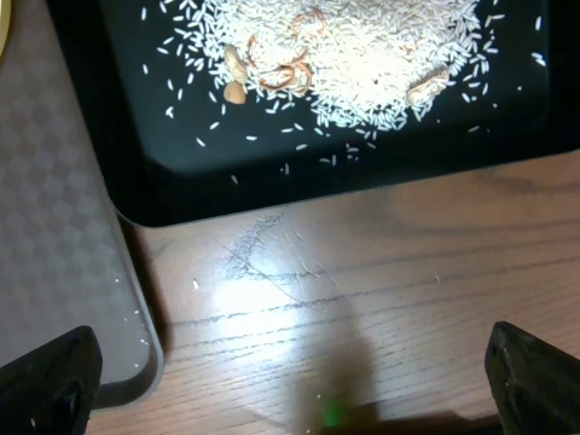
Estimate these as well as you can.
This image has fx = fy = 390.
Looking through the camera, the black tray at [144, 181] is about 24.9cm away.
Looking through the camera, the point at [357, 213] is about 26.0cm away.
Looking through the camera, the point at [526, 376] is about 7.5cm away.
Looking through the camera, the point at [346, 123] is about 24.0cm away.
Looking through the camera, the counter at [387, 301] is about 27.7cm away.
